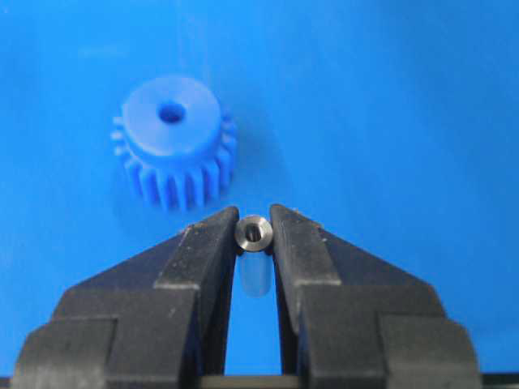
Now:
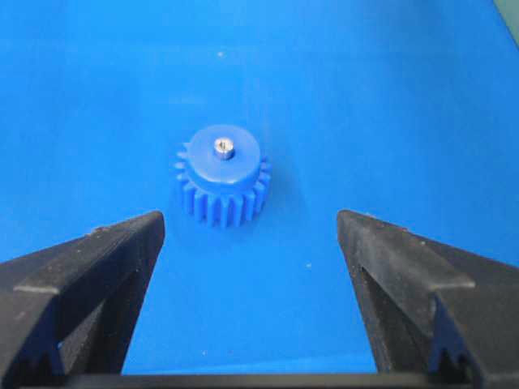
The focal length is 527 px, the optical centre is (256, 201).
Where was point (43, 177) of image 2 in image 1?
out of view
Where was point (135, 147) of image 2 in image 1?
[64, 116]
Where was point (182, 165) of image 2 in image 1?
[120, 136]
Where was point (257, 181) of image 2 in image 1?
[220, 147]
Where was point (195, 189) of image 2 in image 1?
[139, 167]
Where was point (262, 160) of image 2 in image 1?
[223, 119]
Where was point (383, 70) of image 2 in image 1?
out of view
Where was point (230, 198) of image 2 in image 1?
[187, 175]
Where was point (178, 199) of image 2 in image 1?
[123, 178]
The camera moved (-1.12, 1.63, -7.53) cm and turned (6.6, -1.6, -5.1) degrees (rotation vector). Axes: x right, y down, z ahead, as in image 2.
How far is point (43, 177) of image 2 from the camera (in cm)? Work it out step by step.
Same point in image 1: out of view, so can't triangulate
Depth ≈ 36.9 cm
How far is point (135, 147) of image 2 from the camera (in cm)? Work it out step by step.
Same point in image 1: (64, 116)
Lens distortion: small
Without the rotation = (64, 116) rotated by (-6.6, 1.6, 5.1) degrees = (88, 162)
Shift in x = 88 − 135 = -47 px
Pixels from centre = 88 − 256 = -168 px
Depth = (focal length × move right − pixels from centre × move ahead) / shift = (527 × (-1.12) − (-168) × (-7.53)) / (-47) = (-590.24 − 1265.04) / (-47) = -1855.28 / (-47) = 39.5 cm
